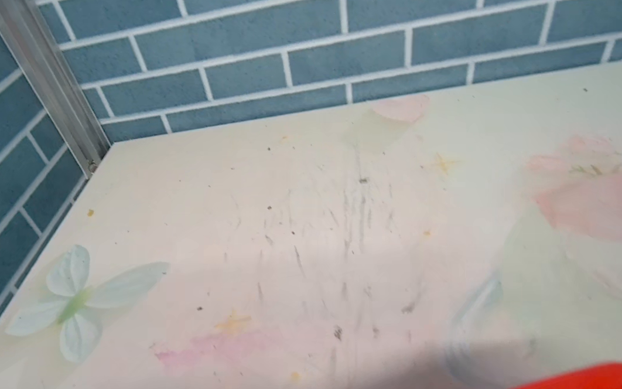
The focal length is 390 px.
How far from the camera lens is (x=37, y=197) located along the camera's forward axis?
1.261 feet

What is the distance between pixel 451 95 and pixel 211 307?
287 mm

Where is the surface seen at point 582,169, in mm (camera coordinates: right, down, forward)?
(185, -14, 288)

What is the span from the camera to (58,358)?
230 millimetres

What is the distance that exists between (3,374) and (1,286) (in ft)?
0.43

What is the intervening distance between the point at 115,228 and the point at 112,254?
1.24 inches

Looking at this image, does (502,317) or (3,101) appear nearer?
(502,317)

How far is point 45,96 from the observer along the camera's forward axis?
410 millimetres

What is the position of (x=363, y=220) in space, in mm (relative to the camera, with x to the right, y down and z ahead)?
(36, 20, 283)

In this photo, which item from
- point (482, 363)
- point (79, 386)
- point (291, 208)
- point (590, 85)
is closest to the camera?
point (482, 363)

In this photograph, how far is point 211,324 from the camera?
0.761ft

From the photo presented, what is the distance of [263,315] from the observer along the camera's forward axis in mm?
231

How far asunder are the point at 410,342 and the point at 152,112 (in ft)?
1.26

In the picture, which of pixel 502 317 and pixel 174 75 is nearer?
pixel 502 317

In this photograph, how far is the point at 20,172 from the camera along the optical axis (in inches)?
14.59

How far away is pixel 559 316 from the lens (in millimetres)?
205

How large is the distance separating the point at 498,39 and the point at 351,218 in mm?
250

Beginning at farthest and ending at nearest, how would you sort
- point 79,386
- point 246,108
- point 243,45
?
point 246,108 → point 243,45 → point 79,386

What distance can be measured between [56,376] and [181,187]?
0.568ft

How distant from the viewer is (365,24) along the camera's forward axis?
0.41 m

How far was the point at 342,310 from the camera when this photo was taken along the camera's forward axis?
0.741 ft

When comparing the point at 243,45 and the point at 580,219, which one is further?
the point at 243,45

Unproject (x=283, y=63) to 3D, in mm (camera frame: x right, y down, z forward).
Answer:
(-32, -124, 428)
